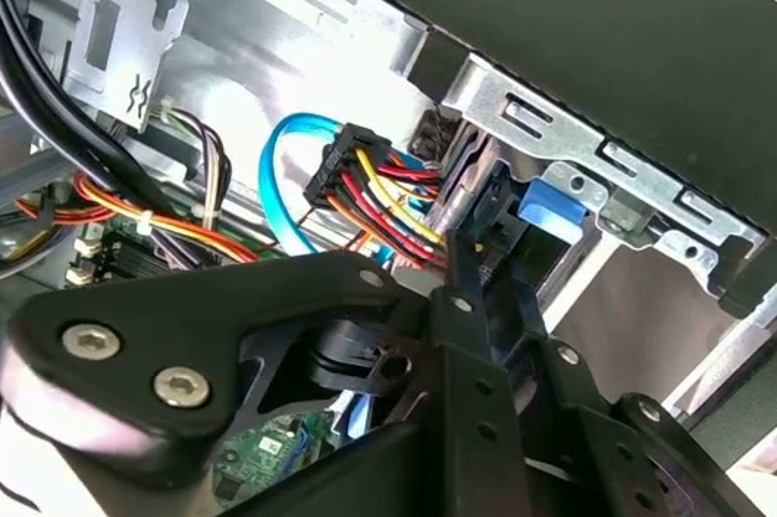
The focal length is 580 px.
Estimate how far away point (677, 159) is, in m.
0.123
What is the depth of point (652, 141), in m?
0.121
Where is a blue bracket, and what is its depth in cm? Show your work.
Location: (545, 209)
Opposite edges: (523, 195), (581, 226)
Size in the image = sqrt((581 - 523)**2 + (226 - 195)**2) = 66 px
Real size ~ 1.6 cm
Distance from the camera = focal length * real size / size in the image = 580 * 1.6 / 66 = 14.1 cm
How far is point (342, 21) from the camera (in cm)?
11.7
